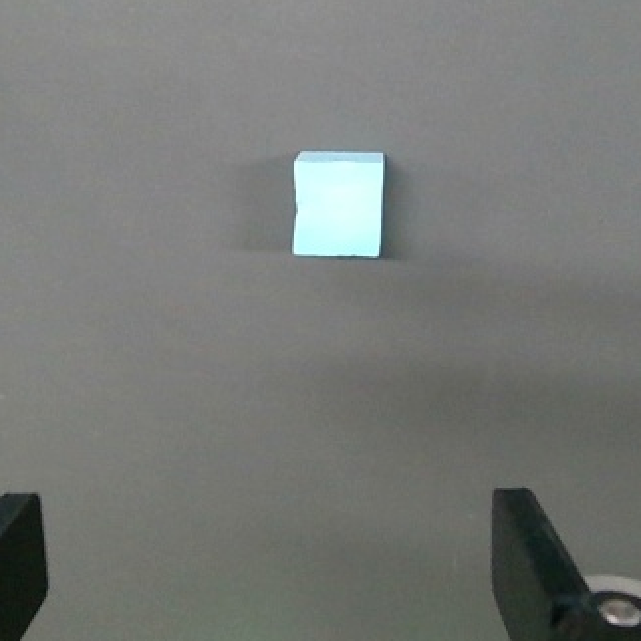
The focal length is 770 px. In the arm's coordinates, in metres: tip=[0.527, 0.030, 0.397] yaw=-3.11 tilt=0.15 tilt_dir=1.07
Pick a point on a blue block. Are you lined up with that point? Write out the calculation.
Blue block: pixel (338, 183)
Going straight down, the gripper lands at: (342, 236)
Offset right in the picture ≈ -0.002 m
Offset up in the picture ≈ 0.034 m
Picture right, in the arm's axes = (cos(yaw), sin(yaw)) = (cos(-3.11), sin(-3.11)) = (-1.000, -0.032)
Picture up, in the arm's axes = (-sin(yaw), cos(yaw)) = (0.032, -1.000)
Move = offset right × picture right + offset up × picture up = -0.002 × (-1.000, -0.032) + 0.034 × (0.032, -1.000) = (0.003, -0.034) m
New position = tip + move = (0.527, 0.030) + (0.003, -0.034) = (0.530, -0.004) m
Distance to move = √(0.003² + (-0.034)²) = 0.034 m
Lined up (within 0.02 m)? 0.034 ≥ 0.02, so no
